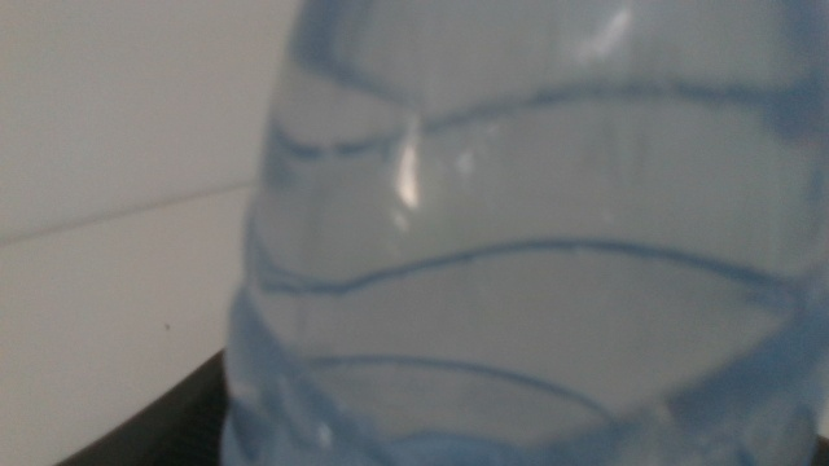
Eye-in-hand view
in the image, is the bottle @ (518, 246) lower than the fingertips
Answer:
no
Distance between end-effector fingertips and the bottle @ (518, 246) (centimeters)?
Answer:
16.6
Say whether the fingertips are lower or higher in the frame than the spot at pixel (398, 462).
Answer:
higher
